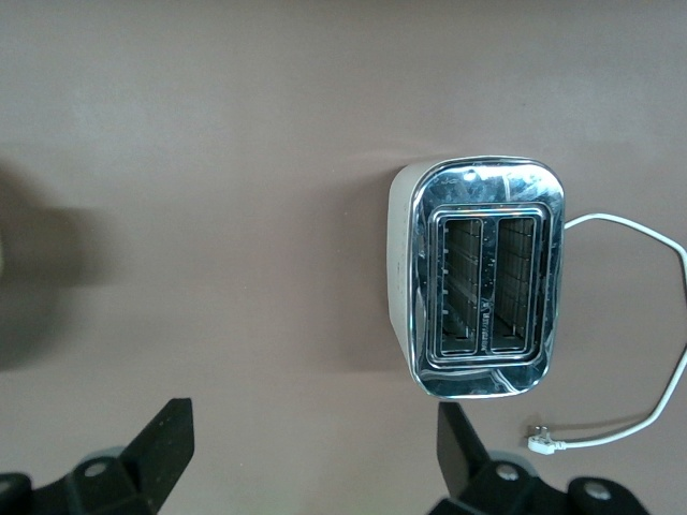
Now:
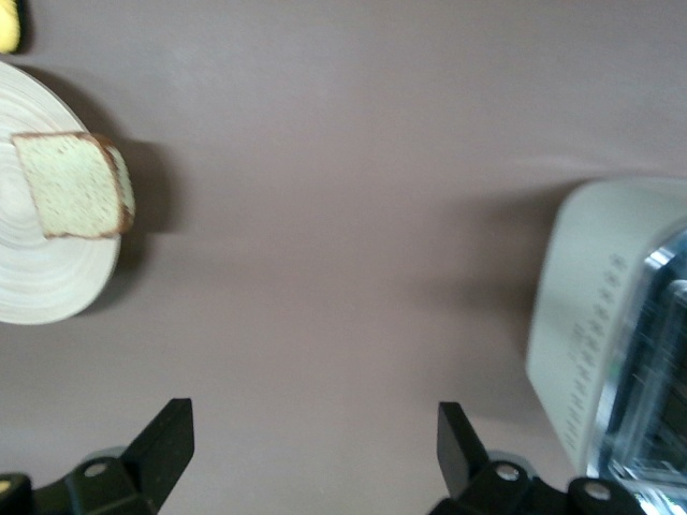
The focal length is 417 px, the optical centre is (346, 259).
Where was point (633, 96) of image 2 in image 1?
[427, 103]
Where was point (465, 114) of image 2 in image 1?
[310, 124]
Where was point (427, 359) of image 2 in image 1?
[313, 325]
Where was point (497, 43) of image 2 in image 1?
[325, 71]
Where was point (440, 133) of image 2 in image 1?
[294, 139]
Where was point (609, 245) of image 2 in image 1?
[403, 198]
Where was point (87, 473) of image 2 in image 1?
on the gripper
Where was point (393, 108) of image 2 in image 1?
[256, 123]
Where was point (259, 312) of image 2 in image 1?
[166, 303]
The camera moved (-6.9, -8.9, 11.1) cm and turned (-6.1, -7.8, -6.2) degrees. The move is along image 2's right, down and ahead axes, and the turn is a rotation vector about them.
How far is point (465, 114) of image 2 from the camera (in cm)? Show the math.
Match in image 1: (310, 124)
Lens distortion: small
Corrected for the turn = (310, 124) rotated by (6.1, 7.8, 6.2) degrees = (384, 73)
Parallax in x = 384 - 465 = -81 px
Pixels from centre = 384 - 346 = 38 px
Depth = (focal length × move right - pixels from centre × move ahead) / parallax = (417 × (-6.9) - 38 × 11.1) / (-81) = (-2877.3 - 421.8) / (-81) = -3299.1 / (-81) = 40.7 cm
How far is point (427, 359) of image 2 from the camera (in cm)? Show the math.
Match in image 1: (313, 325)
Lens distortion: small
Corrected for the turn = (313, 325) rotated by (6.1, 7.8, 6.2) degrees = (365, 279)
Parallax in y = 279 - 359 = -80 px
Pixels from centre = 279 - 259 = 20 px
Depth = (focal length × move down - pixels from centre × move ahead) / parallax = (417 × (-8.9) - 20 × 11.1) / (-80) = (-3711.3 - 222) / (-80) = -3933.3 / (-80) = 49.2 cm
